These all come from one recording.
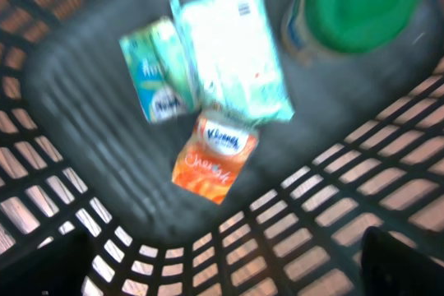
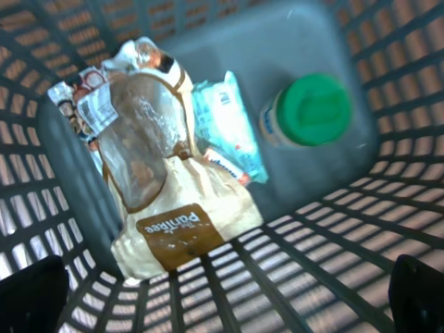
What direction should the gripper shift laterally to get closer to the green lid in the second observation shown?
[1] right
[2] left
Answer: 1
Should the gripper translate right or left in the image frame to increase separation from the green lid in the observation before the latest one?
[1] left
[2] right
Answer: 1
